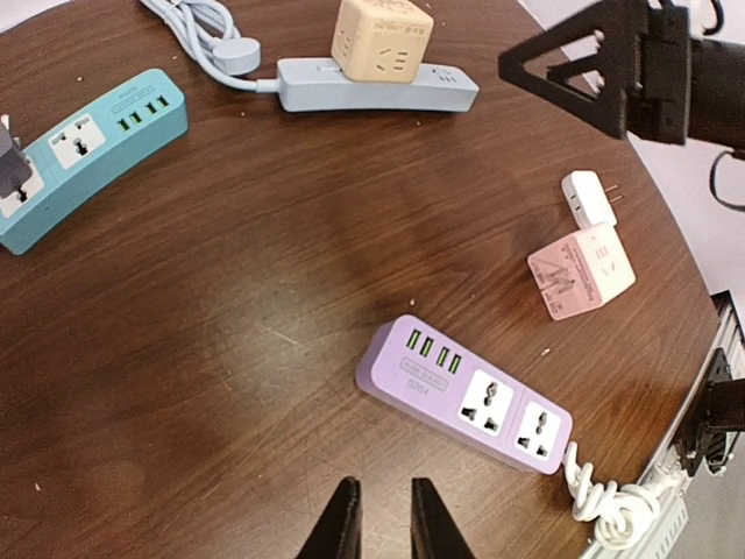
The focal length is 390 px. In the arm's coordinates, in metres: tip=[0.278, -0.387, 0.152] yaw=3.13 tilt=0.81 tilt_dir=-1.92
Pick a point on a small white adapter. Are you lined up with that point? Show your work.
Small white adapter: at (588, 203)
Spot straight below the gripper: (306, 450)
Offset right in the picture ≈ 0.259 m
Offset up in the picture ≈ 0.221 m
Picture right, in the arm's axes = (cos(yaw), sin(yaw)) = (cos(3.13), sin(3.13)) = (-1.000, 0.012)
Picture up, in the arm's axes = (-sin(yaw), cos(yaw)) = (-0.012, -1.000)
Move = offset right × picture right + offset up × picture up = 0.259 × (-1.000, 0.012) + 0.221 × (-0.012, -1.000) = (-0.262, -0.218) m
New position = tip + move = (0.278, -0.387) + (-0.262, -0.218) = (0.016, -0.605) m
Distance to move = √((-0.262)² + (-0.218)²) = 0.341 m
Lined up (within 0.02 m)? 0.341 ≥ 0.02, so no
